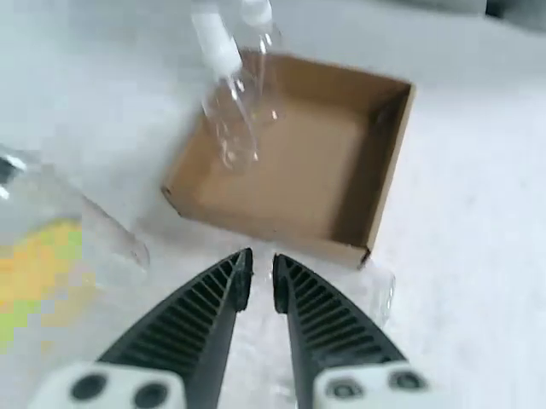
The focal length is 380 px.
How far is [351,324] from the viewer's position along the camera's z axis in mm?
96

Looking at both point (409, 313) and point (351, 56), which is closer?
point (409, 313)

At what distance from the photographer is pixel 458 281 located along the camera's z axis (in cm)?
30.0

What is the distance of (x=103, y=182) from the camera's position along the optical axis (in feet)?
1.163

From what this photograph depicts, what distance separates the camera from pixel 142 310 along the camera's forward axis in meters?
0.299

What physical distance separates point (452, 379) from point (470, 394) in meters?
0.014

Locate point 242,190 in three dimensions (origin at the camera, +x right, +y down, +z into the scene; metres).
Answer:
(-0.033, -0.013, 0.338)

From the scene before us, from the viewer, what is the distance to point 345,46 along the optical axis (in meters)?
0.430

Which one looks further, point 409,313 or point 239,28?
point 239,28

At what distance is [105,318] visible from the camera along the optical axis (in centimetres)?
29.7

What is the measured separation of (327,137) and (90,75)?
27.0cm

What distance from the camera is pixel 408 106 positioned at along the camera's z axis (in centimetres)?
30.7

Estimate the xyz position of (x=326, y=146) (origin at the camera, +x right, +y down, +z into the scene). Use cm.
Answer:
(4.3, -5.4, 35.7)

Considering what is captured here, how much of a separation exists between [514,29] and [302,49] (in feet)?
0.789

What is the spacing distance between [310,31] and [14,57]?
1.123 ft

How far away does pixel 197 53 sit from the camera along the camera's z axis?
43.3 centimetres

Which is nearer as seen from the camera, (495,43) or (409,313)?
(409,313)

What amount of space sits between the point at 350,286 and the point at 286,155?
13.2 cm

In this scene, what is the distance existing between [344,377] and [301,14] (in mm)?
460

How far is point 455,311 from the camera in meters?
0.290

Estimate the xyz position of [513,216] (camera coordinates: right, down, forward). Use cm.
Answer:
(19.6, 1.0, 32.5)
